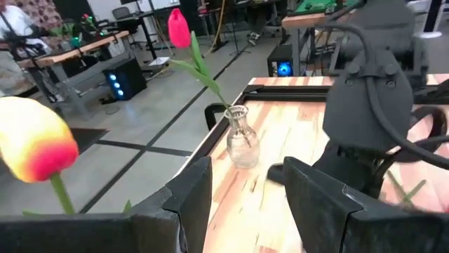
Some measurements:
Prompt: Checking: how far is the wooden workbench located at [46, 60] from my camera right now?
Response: Roughly 261.9 cm.

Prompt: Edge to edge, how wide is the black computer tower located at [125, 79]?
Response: Maybe 49.2 cm.

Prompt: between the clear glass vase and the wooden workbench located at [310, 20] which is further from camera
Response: The wooden workbench, by depth.

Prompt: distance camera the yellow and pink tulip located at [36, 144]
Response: Roughly 11.0 cm from the viewpoint.

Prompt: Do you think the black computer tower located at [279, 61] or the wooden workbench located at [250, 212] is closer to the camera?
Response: The closer one is the wooden workbench.

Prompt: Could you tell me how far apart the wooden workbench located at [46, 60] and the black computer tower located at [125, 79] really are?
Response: Straight line: 91.9 cm.

